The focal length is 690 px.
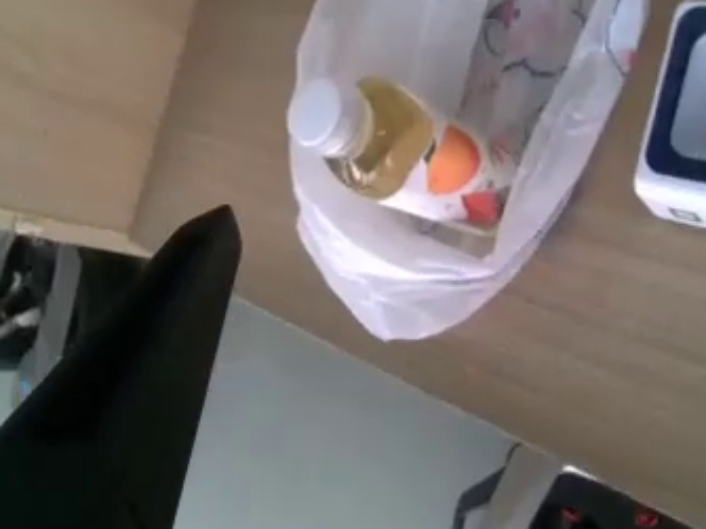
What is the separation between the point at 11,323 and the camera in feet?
6.168

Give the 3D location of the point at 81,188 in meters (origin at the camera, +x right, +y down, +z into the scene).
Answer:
(-0.266, -0.076, 0.730)

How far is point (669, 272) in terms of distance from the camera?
15.13 inches

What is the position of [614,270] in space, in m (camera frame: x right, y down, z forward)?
(0.162, 0.004, 0.408)

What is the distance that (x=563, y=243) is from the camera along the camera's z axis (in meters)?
0.434

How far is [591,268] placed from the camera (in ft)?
1.370

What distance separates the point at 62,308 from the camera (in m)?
1.802

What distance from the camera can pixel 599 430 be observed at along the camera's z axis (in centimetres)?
39.8

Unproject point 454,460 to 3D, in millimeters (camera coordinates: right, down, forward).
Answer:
(196, 373, 1296)

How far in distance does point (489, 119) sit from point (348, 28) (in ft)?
0.436

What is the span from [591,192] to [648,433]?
153mm

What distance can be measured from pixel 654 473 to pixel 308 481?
1223 millimetres

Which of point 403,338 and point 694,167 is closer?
point 694,167

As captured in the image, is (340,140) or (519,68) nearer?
(340,140)

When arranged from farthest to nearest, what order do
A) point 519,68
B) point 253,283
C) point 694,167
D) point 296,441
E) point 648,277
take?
point 296,441 → point 253,283 → point 519,68 → point 648,277 → point 694,167

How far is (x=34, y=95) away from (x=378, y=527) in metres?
1.036

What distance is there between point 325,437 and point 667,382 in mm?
1197

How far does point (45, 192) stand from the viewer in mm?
710

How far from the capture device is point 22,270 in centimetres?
197.2

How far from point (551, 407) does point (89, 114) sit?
20.96 inches

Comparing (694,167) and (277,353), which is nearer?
(694,167)

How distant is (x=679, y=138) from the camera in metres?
0.334

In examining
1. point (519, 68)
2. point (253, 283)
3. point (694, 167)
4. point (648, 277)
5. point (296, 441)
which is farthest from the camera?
point (296, 441)
